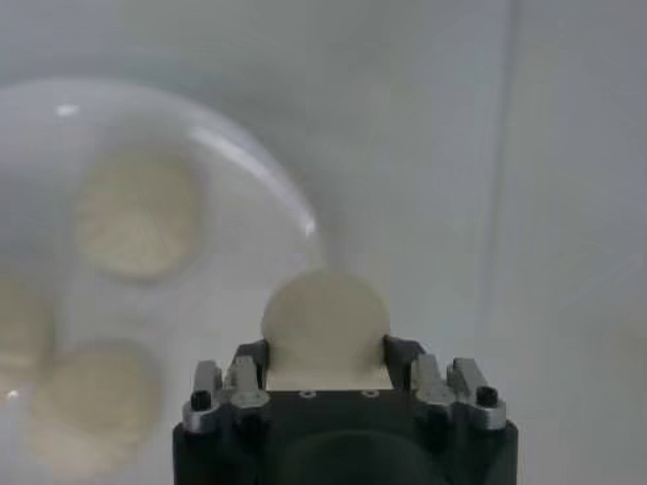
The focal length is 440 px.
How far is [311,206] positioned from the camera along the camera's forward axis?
1.147ft

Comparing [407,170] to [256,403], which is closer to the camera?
[256,403]

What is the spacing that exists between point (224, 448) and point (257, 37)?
0.968ft

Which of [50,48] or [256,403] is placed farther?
[50,48]

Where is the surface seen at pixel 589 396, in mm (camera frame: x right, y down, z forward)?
(288, 166, 472)

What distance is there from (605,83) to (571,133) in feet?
0.24

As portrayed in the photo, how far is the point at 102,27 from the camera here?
0.939ft

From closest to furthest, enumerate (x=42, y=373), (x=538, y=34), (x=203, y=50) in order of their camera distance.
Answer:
(x=42, y=373) → (x=203, y=50) → (x=538, y=34)

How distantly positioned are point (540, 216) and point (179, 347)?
0.36 meters

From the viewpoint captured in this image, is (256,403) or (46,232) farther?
(46,232)

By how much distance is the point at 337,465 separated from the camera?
125 millimetres

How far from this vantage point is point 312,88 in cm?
34.8

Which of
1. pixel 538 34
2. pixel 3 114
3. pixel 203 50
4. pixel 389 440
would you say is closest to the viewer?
pixel 389 440

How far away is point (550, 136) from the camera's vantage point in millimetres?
442

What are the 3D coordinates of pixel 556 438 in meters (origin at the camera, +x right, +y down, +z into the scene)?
(0.243, 0.204, 0.454)

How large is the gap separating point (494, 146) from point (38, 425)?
1.426 feet

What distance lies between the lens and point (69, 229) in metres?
0.28

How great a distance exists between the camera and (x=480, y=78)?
0.42m

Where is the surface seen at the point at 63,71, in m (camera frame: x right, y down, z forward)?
(-0.170, -0.111, 0.277)

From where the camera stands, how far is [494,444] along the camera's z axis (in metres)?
0.14

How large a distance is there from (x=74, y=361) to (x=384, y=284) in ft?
0.79

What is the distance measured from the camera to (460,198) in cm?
41.0

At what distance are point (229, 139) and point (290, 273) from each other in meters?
0.11
